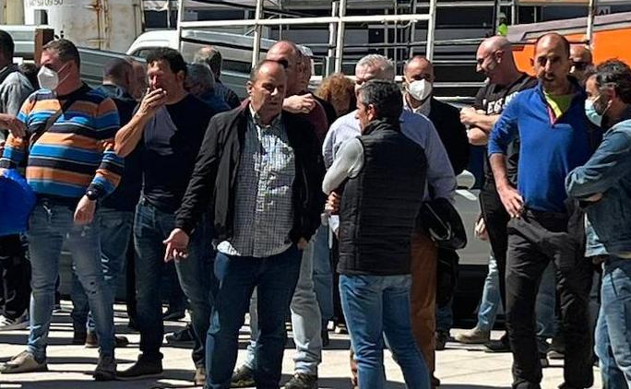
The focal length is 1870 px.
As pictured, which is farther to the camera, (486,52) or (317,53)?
(317,53)

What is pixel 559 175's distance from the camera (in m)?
9.49

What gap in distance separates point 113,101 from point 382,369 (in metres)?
3.28

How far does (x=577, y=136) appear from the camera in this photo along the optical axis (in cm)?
945

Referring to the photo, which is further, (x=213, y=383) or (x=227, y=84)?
(x=227, y=84)

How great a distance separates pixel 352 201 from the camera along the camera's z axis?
901 cm

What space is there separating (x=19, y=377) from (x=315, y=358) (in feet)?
6.38

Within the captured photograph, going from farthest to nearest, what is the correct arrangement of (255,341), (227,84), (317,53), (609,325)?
(317,53) > (227,84) > (255,341) > (609,325)

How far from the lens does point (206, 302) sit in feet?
35.3

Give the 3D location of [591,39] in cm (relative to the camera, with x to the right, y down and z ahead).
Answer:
(285, -160, 1947)

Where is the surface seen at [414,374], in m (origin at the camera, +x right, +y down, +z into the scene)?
(0.48, 0.88, 9.09)

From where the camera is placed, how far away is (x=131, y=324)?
13.8m

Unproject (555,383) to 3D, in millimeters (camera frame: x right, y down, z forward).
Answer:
(1429, 1123, 11170)

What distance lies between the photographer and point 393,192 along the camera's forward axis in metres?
9.00

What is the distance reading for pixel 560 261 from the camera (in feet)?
30.9

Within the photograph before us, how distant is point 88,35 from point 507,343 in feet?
48.0

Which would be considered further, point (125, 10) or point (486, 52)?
point (125, 10)

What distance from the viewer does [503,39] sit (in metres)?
11.9

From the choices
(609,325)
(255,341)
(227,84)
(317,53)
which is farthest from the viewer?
(317,53)

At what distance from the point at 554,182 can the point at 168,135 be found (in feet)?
8.59

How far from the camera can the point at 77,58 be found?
11.4 meters

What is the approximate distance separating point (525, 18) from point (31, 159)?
892 inches

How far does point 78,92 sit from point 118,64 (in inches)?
57.2
